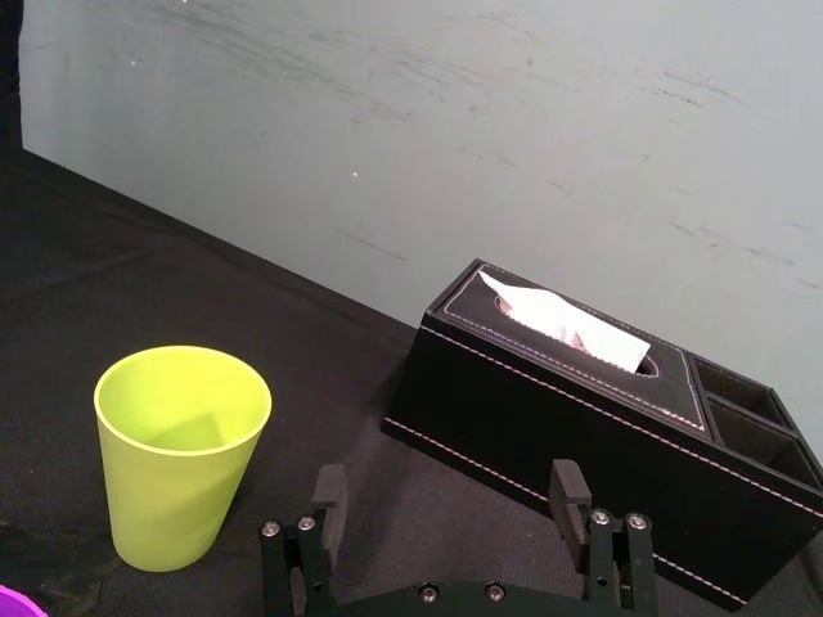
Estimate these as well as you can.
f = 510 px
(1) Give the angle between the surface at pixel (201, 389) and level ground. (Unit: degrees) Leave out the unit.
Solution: 83
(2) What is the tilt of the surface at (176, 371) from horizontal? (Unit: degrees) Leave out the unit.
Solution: 83
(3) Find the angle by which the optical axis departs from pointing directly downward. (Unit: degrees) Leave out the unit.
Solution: 64
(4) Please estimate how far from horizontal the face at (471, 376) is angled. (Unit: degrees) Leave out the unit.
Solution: 90
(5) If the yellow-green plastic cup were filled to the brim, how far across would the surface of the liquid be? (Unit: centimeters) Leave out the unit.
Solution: 5.8
